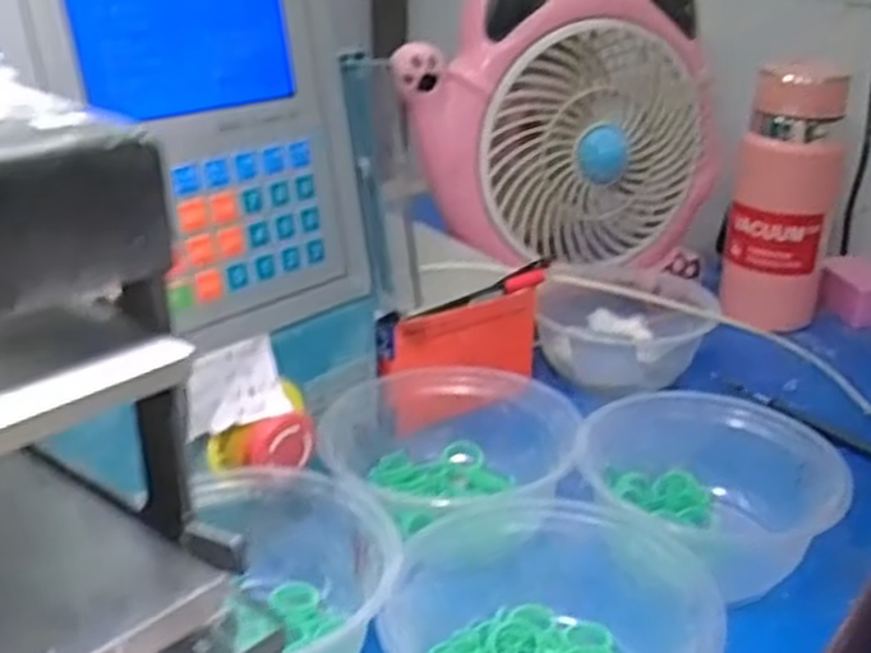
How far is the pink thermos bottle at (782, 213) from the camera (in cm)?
75.8
